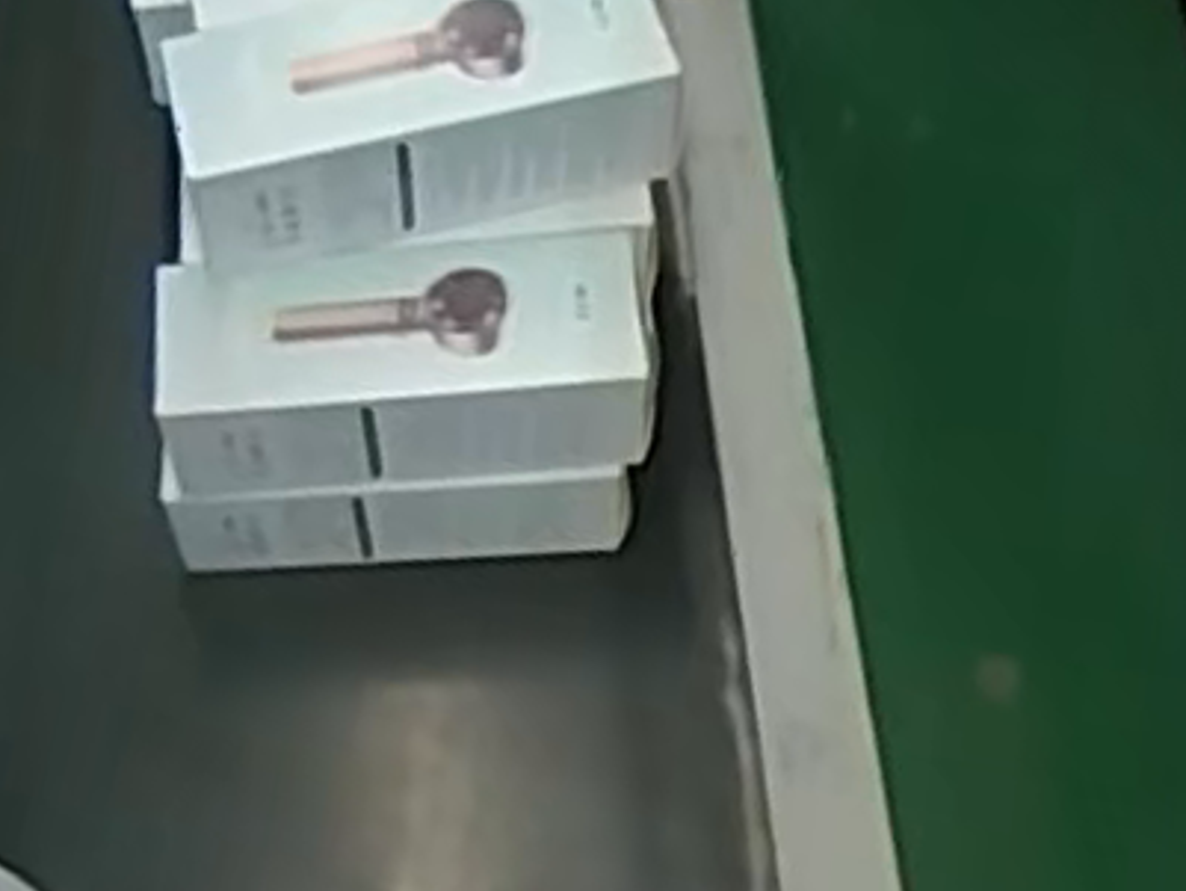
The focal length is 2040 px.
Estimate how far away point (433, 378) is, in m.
0.670
